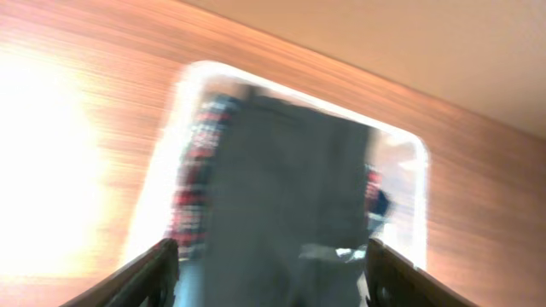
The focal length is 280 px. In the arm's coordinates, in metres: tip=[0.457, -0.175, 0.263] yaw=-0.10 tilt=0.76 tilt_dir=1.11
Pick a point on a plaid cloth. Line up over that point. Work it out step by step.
Plaid cloth: pixel (186, 229)
Where the gripper would land: (213, 234)
Gap right in the image ~ -0.022 m
Gap up in the image ~ 0.004 m
Image right, in the arm's axes = (cos(yaw), sin(yaw)) = (cos(-0.10), sin(-0.10)) = (0.995, -0.100)
Image up, in the arm's axes = (-sin(yaw), cos(yaw)) = (0.100, 0.995)
Move = gap right * image right + gap up * image up = -0.022 * (0.995, -0.100) + 0.004 * (0.100, 0.995) = (-0.021, 0.006) m
New position = tip + move = (0.457, -0.175) + (-0.021, 0.006) = (0.436, -0.169) m
Distance to move = sqrt((-0.021)**2 + 0.006**2) = 0.022 m
Lined up before the move (within 0.02 m)? 0.022 >= 0.02, so no
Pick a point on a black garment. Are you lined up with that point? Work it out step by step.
Black garment: pixel (288, 179)
Where the gripper would land: (213, 234)
Gap right in the image ~ 0.066 m
Gap up in the image ~ 0.051 m
Image right, in the arm's axes = (cos(yaw), sin(yaw)) = (cos(-0.10), sin(-0.10)) = (0.995, -0.100)
Image up, in the arm's axes = (-sin(yaw), cos(yaw)) = (0.100, 0.995)
Move = gap right * image right + gap up * image up = 0.066 * (0.995, -0.100) + 0.051 * (0.100, 0.995) = (0.071, 0.044) m
New position = tip + move = (0.457, -0.175) + (0.071, 0.044) = (0.528, -0.131) m
Distance to move = sqrt(0.071**2 + 0.044**2) = 0.084 m
Lined up (within 0.02 m)? 0.084 >= 0.02, so no
